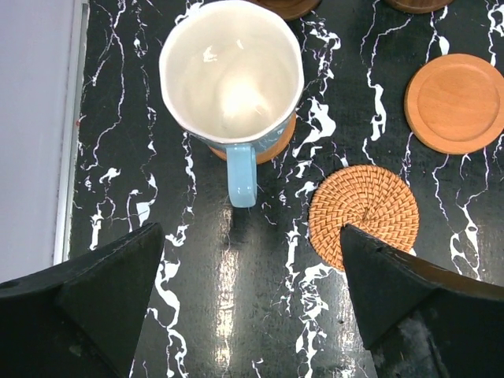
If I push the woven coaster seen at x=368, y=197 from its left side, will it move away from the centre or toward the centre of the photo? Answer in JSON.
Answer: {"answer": "away from the centre"}
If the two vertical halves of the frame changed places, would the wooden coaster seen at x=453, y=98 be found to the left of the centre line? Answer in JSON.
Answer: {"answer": "yes"}
